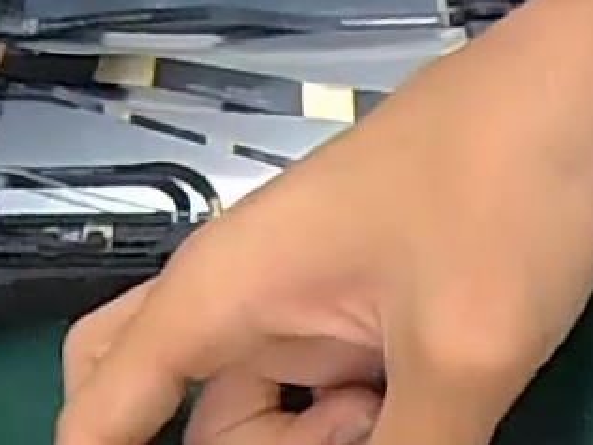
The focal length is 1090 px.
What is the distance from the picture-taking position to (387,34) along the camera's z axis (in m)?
0.34

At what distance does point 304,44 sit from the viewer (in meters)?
0.34

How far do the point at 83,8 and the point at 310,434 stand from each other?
16.9 cm

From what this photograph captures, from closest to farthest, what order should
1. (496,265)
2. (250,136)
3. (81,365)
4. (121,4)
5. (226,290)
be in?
(496,265) < (226,290) < (81,365) < (250,136) < (121,4)

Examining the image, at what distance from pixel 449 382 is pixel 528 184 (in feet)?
0.13

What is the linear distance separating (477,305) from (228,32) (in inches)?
6.61

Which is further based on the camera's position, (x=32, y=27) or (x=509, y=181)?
(x=32, y=27)

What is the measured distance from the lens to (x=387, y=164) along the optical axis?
0.22 metres

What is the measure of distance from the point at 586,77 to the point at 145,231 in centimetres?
13.0

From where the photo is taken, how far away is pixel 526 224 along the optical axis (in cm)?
20.7

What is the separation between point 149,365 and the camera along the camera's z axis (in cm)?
23.2

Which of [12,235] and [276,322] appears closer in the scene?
[276,322]

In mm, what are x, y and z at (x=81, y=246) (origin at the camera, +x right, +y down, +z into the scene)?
(-59, 7, 295)

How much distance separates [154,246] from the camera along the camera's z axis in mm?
295

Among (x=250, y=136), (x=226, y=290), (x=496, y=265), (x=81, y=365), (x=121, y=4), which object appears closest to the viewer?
(x=496, y=265)

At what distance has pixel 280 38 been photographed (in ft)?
1.12

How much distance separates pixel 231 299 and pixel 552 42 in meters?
0.09

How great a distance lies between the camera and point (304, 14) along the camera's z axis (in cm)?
34.7

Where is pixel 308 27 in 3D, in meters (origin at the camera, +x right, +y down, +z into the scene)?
(0.004, -0.061, 0.345)

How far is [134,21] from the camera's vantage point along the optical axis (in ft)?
1.14

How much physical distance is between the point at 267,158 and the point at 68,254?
0.209 feet

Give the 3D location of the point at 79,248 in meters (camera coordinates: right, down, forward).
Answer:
(-0.059, 0.007, 0.294)
